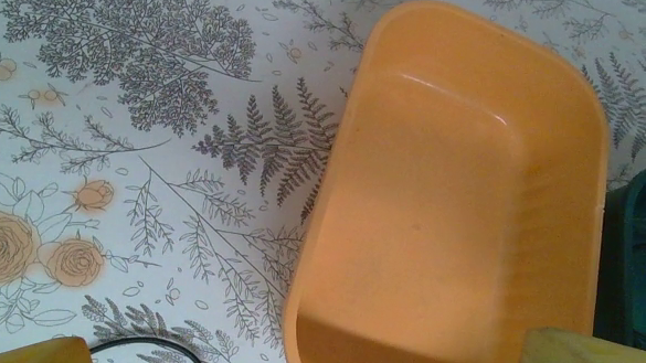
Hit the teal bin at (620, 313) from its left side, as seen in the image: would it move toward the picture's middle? No
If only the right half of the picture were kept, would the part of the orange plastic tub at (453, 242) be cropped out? No
